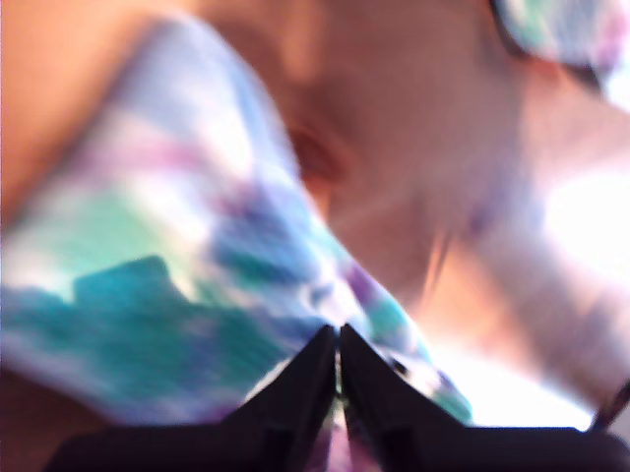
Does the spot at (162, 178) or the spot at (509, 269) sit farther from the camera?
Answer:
The spot at (509, 269).
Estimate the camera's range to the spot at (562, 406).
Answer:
12.7 inches.
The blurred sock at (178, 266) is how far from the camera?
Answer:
5.0 inches.
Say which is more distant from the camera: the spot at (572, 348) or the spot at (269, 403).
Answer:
The spot at (572, 348).
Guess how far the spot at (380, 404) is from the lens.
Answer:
3.4 inches.
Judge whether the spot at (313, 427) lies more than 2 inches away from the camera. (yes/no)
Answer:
Yes.
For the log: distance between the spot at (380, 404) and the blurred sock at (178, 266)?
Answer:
2.8 inches.
